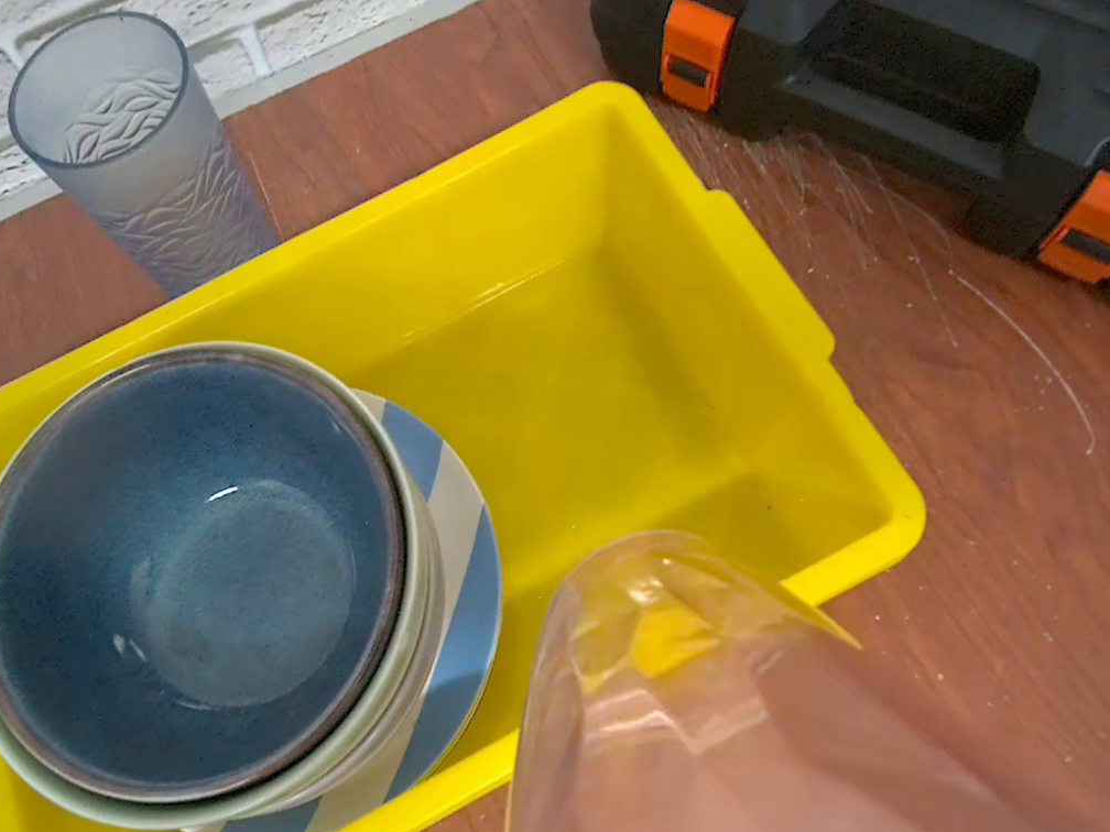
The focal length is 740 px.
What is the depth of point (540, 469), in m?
0.401
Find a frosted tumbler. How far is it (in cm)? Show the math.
Position in the image: (148, 154)
Endpoints: (62, 193), (216, 113)
Span in pixels = sqrt((216 - 62)**2 + (193 - 113)**2) = 174 px
Real span ~ 7.7 cm
Depth = focal length * real span / span in pixels = 740 * 7.7 / 174 = 32.7 cm
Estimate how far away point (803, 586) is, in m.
0.286
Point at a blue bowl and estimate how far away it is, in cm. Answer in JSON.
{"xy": [183, 567], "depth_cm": 29.9}
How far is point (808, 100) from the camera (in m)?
0.407
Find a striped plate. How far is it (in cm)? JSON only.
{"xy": [456, 647], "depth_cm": 28.5}
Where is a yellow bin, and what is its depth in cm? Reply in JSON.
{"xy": [561, 282], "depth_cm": 43.5}
